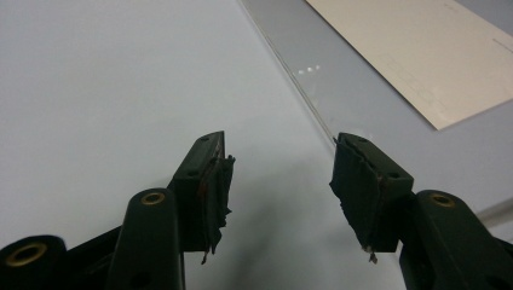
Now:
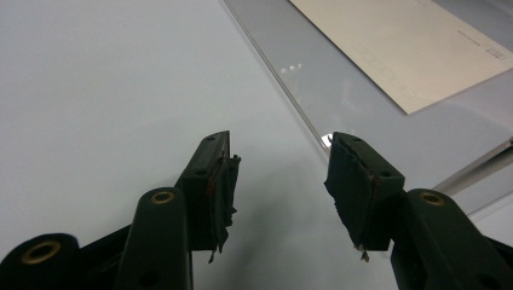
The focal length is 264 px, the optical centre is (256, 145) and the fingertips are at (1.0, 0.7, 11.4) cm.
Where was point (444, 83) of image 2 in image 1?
[478, 98]
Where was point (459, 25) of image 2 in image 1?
[493, 33]
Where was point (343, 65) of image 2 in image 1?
[364, 71]
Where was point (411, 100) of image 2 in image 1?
[441, 115]
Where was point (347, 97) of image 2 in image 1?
[369, 105]
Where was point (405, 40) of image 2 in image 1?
[435, 49]
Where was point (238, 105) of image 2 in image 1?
[249, 106]
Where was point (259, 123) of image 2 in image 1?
[270, 125]
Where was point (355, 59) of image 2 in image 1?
[378, 66]
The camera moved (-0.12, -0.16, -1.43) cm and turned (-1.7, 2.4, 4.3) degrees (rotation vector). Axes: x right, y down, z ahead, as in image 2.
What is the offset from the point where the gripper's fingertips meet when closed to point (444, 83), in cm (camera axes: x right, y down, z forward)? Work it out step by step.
Same point in image 1: (478, 98)
Lens distortion: small
Corrected for the turn = (478, 98) rotated by (1.7, -2.4, -4.3) degrees = (457, 76)
Shift in x = 457 − 444 = 13 px
Pixels from centre = 457 − 256 = 201 px
Depth = (focal length × move right − pixels from centre × move ahead) ÷ shift = (264 × (-0.12) − 201 × (-1.43)) ÷ 13 = (-31.68 − (-287.43)) ÷ 13 = 255.75 ÷ 13 = 19.7 cm
Right of the camera ≈ 14.3 cm
Down from the camera ≈ -4.6 cm
Offset = (right, down, depth) − fingertips = (14.3, -4.6, 19.7) − (1.0, 0.7, 11.4) = (13.3, -5.3, 8.3) cm
Between the fingers? no
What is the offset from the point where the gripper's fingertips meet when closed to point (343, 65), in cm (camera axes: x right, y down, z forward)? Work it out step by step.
Same point in image 1: (364, 71)
Lens distortion: small
Corrected for the turn = (364, 71) rotated by (1.7, -2.4, -4.3) degrees = (346, 56)
Shift in y = 56 − 65 = -9 px, too small to triangulate
Depth by eye ≈ 19.3 cm
Right of the camera = (x − centre x) × depth ÷ focal length = (343 − 256) × 19.3 ÷ 264 = 6.4 cm
Down from the camera = (y − centre y) × depth ÷ focal length = (65 − 145) × 19.3 ÷ 264 = -5.8 cm
Offset = (right, down, depth) − fingertips = (6.4, -5.8, 19.3) − (1.0, 0.7, 11.4) = (5.4, -6.5, 7.9) cm
Between the fingers? no
